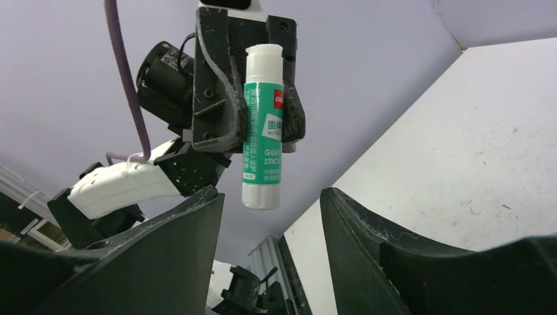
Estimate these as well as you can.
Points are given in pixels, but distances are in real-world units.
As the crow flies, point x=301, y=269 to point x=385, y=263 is 0.612 metres.
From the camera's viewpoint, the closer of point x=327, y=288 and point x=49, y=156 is point x=327, y=288.
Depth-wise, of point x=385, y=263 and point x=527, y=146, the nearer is point x=385, y=263.
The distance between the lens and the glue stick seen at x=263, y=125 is 0.135 metres.
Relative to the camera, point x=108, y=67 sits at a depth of 0.650 metres.
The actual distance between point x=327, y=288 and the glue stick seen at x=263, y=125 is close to 0.492 metres.
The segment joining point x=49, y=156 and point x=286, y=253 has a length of 0.627 metres.
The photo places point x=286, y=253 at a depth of 0.719 metres.
